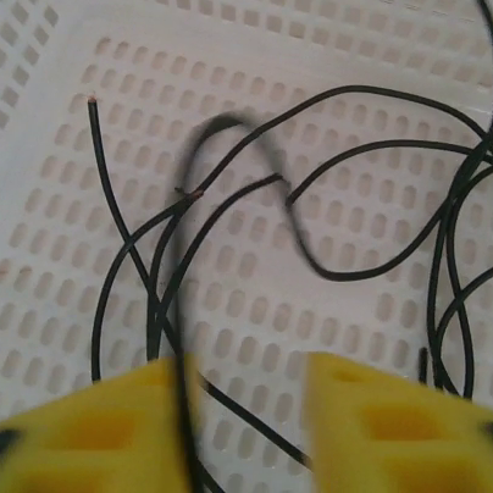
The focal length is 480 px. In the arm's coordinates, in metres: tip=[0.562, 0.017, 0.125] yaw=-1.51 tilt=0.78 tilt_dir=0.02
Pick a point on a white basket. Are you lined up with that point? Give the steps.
White basket: pixel (184, 14)
Spot straight below the gripper: (243, 371)
Offset right in the image ≈ -0.025 m
Offset up in the image ≈ 0.152 m
Image right, in the arm's axes = (cos(yaw), sin(yaw)) = (cos(-1.51), sin(-1.51)) = (0.061, -0.998)
Image up, in the arm's axes = (-sin(yaw), cos(yaw)) = (0.998, 0.061)
Move = offset right × image right + offset up × image up = -0.025 × (0.061, -0.998) + 0.152 × (0.998, 0.061) = (0.150, 0.034) m
Target = tip + move = (0.562, 0.017) + (0.150, 0.034) = (0.712, 0.051) m
Distance to move = √(0.150² + 0.034²) = 0.154 m
Lined up (within 0.02 m)? 0.154 ≥ 0.02, so no
